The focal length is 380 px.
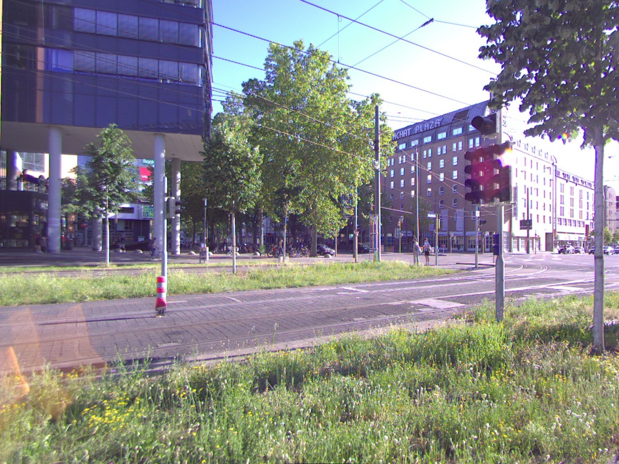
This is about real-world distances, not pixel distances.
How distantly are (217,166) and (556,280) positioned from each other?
568 inches

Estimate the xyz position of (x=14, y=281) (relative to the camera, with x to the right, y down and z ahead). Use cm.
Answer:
(-820, 133, 1106)

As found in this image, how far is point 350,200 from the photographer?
1651 inches

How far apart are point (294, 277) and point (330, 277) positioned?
1.52 metres

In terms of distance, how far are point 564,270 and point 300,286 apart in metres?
16.2

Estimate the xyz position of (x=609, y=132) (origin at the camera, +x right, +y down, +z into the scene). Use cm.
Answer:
(376, -120, 460)

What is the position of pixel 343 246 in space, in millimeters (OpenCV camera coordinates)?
(5855, 2324, 63978)

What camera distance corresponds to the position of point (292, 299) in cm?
1018

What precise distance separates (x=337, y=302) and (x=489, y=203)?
439 cm

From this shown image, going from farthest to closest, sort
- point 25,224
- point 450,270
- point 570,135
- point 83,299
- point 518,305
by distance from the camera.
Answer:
point 25,224
point 450,270
point 83,299
point 518,305
point 570,135

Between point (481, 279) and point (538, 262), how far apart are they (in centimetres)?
1514

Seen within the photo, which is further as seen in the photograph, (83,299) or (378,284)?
(378,284)

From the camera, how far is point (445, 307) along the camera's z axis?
905cm

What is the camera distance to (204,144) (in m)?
15.7

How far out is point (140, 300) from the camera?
10.1 metres

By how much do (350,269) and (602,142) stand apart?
577 inches

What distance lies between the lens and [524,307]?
27.3 ft

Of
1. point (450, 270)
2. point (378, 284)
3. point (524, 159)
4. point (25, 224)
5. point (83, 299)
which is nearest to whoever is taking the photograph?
point (83, 299)

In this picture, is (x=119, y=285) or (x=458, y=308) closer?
(x=458, y=308)

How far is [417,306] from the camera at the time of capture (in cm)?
924

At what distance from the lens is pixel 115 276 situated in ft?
44.7

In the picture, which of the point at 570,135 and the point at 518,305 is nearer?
the point at 570,135

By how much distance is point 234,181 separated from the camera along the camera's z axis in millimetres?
15727
